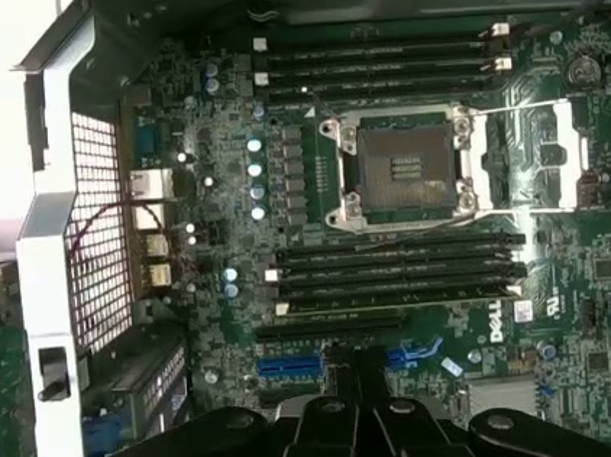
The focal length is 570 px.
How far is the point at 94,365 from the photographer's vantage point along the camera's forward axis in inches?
10.40

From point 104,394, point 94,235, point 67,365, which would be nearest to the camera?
point 67,365

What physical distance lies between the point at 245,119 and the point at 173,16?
7.2 cm

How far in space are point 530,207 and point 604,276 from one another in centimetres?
6.5

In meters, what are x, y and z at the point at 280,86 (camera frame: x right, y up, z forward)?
(-0.015, 0.086, 0.341)

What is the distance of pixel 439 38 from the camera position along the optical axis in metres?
0.338

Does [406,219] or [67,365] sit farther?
[406,219]

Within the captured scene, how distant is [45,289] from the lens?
0.207 meters

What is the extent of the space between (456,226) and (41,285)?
23.7cm

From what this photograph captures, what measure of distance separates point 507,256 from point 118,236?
0.750 ft

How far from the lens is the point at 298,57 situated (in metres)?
0.342

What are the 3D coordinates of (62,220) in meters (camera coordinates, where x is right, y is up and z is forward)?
(-0.088, 0.003, 0.210)

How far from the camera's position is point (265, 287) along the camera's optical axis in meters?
0.355

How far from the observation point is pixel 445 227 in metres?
0.350

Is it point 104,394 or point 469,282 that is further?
point 469,282

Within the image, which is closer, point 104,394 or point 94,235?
point 104,394

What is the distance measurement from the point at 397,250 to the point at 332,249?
0.132 feet

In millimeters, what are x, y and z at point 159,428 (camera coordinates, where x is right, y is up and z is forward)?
(-73, -100, 292)

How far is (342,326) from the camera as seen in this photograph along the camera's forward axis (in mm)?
354

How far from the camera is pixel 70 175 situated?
0.717 ft

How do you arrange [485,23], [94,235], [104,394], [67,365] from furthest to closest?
[485,23]
[94,235]
[104,394]
[67,365]

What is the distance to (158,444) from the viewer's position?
3.79 inches

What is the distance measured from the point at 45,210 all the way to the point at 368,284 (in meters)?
0.198
